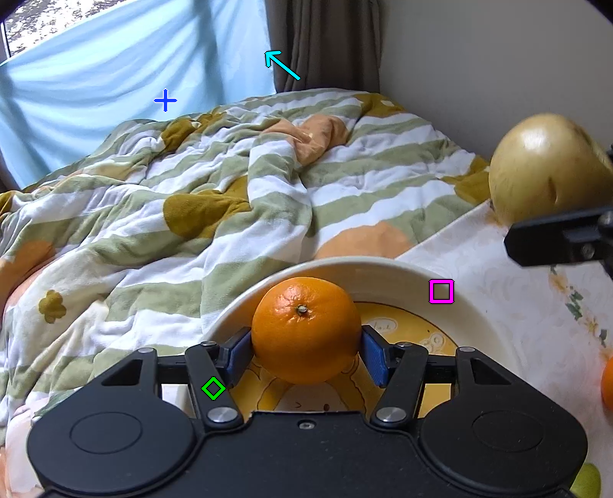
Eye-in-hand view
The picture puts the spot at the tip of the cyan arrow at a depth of 101.1 cm.
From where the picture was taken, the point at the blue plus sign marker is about 95.3 cm away.
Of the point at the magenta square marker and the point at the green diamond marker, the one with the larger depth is the point at the magenta square marker.
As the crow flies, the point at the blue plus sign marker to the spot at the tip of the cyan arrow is 49.8 cm.
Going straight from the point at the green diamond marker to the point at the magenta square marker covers 14.6 cm.
